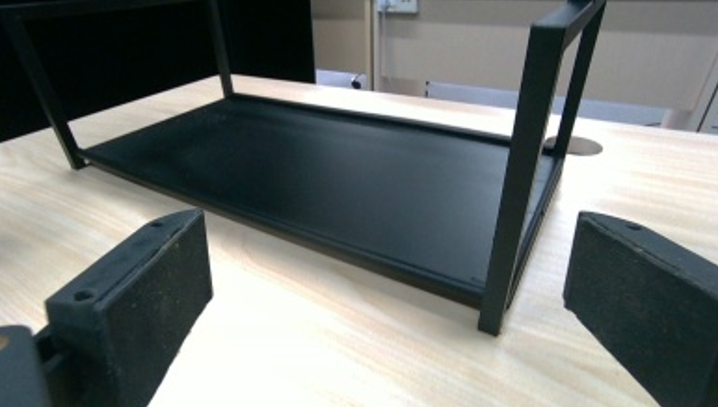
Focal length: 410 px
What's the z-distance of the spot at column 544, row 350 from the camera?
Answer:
~0.215 metres.
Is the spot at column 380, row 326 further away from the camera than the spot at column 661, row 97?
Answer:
No.
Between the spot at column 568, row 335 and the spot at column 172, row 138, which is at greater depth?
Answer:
The spot at column 172, row 138.
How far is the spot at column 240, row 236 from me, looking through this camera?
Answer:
~0.303 metres.
